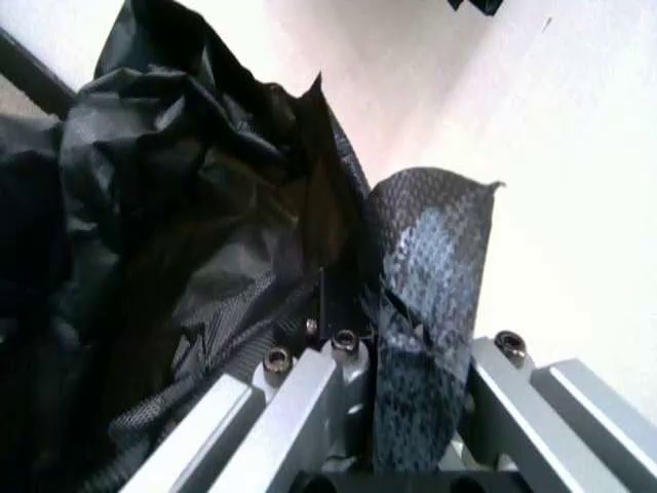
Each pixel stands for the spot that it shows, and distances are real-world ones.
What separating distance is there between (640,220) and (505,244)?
132mm

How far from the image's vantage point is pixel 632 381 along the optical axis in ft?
1.396

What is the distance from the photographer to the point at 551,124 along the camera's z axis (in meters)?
0.355

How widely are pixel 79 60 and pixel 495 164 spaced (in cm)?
56.3

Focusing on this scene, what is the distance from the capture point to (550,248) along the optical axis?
398 mm

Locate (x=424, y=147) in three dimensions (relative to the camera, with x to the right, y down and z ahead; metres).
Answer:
(0.118, -0.091, 0.398)

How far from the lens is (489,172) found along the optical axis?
387 mm

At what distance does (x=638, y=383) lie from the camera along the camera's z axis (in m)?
0.425

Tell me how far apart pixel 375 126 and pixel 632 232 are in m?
0.300

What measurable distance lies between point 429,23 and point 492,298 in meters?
0.267

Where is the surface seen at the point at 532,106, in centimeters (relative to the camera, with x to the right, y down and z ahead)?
(22.1, -11.4, 35.5)

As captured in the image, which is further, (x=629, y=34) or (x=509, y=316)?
(x=509, y=316)

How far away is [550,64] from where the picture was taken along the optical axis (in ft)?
1.107

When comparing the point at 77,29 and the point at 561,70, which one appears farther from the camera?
the point at 77,29

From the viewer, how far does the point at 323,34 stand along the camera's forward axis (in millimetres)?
383

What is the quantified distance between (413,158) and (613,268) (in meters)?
0.251

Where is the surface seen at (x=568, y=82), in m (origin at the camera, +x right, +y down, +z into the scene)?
(0.248, -0.127, 0.339)

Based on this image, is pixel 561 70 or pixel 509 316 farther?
pixel 509 316

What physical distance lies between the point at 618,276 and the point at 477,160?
19.4 cm

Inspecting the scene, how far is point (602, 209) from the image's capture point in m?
0.369

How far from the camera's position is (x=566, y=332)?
16.81 inches
